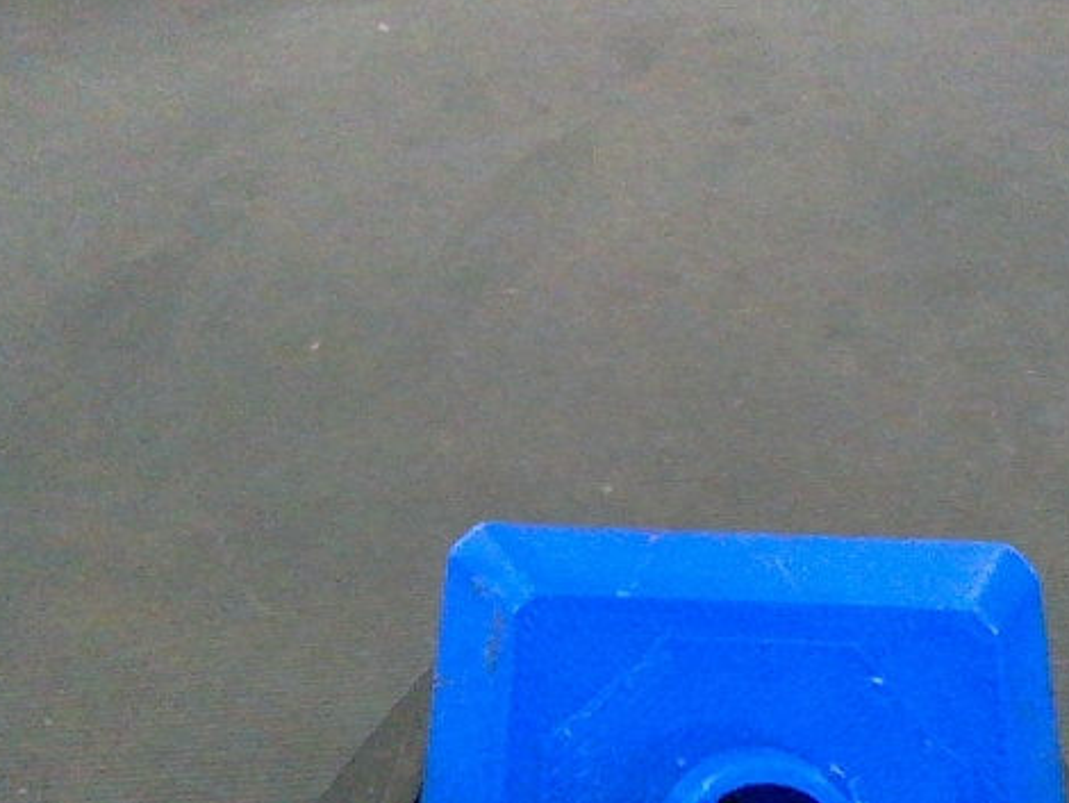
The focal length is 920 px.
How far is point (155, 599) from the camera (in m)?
0.362
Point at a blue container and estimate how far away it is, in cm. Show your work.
Position in the image: (717, 749)
Edges: (431, 744), (1056, 744)
Apparent size = 1056 - 431 = 625 px
True size ≈ 4.6 cm
Distance = focal length · true size / apparent size = 920 · 4.6 / 625 = 6.8 cm
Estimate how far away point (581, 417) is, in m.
0.415
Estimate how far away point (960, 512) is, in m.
0.358
